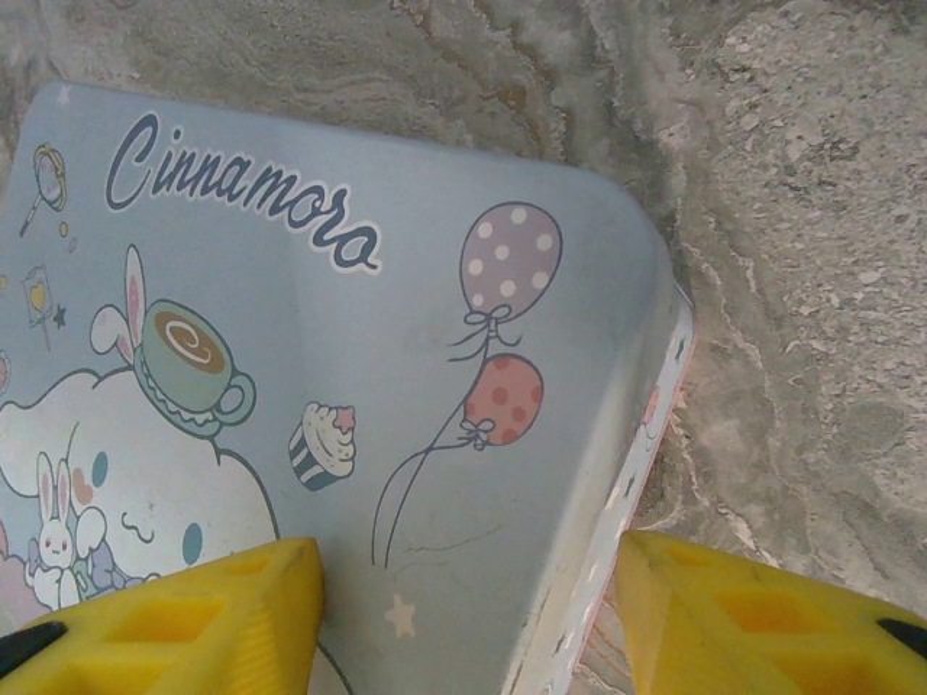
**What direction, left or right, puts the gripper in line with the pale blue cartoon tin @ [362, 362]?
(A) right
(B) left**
(B) left

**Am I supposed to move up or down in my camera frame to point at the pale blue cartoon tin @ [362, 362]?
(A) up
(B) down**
(A) up

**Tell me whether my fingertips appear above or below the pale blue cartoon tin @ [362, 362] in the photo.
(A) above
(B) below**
(B) below

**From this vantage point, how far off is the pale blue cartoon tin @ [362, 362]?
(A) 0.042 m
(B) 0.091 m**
(B) 0.091 m

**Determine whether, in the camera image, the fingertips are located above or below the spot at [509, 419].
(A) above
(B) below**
(B) below

